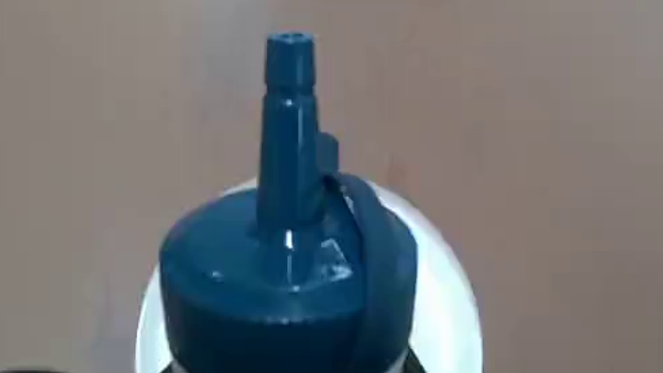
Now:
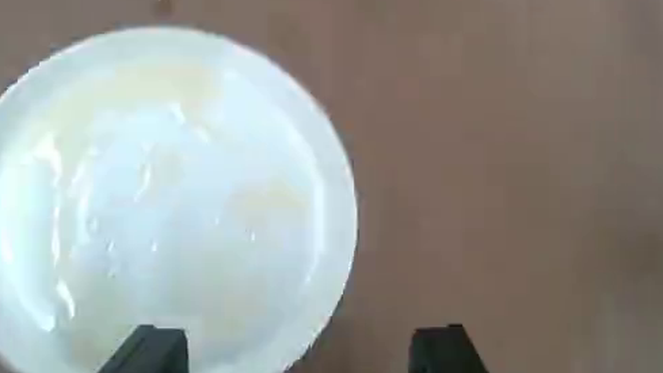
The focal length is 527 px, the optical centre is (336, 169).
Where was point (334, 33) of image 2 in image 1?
[437, 166]
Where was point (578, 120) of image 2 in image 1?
out of view
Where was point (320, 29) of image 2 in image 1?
[425, 164]
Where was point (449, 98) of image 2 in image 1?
[556, 213]
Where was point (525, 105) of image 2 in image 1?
[636, 211]
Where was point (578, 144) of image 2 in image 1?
out of view
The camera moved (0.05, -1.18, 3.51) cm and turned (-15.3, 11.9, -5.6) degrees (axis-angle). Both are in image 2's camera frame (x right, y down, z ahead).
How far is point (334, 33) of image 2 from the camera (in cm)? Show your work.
Same point in image 1: (437, 166)
Lens distortion: small
With the camera's turn undone = (437, 166) rotated by (15.3, -11.9, 5.6) degrees = (334, 28)
Shift in y = 28 - 33 = -5 px, too small to triangulate
Depth by eye ≈ 32.5 cm
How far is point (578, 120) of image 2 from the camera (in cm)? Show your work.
Same point in image 1: out of view, so can't triangulate
Depth by eye ≈ 39.7 cm
